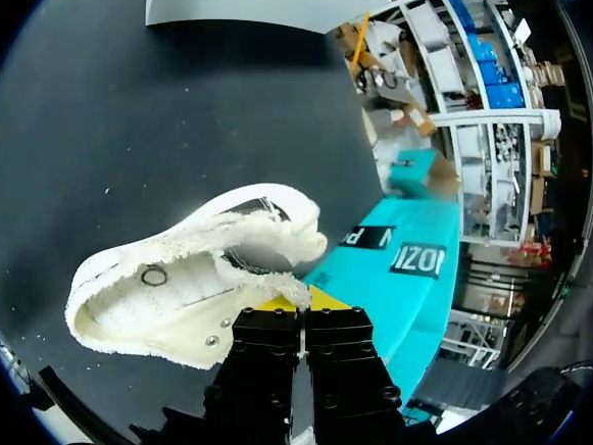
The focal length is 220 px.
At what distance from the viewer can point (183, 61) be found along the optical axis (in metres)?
0.153

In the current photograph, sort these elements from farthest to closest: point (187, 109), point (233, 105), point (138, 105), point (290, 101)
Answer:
1. point (290, 101)
2. point (233, 105)
3. point (187, 109)
4. point (138, 105)

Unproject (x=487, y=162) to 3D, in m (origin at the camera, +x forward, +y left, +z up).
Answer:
(1.242, -1.621, 0.485)

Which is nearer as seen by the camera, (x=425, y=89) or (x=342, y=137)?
(x=342, y=137)

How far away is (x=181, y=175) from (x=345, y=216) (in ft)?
0.793

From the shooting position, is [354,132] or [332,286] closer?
[332,286]

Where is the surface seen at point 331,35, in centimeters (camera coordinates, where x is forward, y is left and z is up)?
(27.7, -5.9, 33.8)

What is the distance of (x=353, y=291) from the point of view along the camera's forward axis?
22.9 cm

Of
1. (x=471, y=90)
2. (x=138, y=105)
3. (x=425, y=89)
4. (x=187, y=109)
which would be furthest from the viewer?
(x=425, y=89)

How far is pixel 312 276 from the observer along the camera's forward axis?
281 millimetres

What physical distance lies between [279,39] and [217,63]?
108 millimetres

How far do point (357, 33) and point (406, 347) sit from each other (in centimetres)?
224.3

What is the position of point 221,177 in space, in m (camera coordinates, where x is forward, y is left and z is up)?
(0.204, 0.075, 0.045)

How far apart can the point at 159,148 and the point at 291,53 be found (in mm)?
219

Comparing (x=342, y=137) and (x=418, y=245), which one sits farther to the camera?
(x=342, y=137)

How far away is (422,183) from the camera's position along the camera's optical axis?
1.237 meters

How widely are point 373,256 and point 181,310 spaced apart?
231mm

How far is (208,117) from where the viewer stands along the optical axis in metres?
0.186

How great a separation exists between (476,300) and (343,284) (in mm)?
3995

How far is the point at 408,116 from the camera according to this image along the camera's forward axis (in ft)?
4.541

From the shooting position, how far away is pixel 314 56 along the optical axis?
26.1cm

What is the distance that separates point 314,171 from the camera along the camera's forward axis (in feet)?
0.924

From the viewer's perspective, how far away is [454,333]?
2.779 m
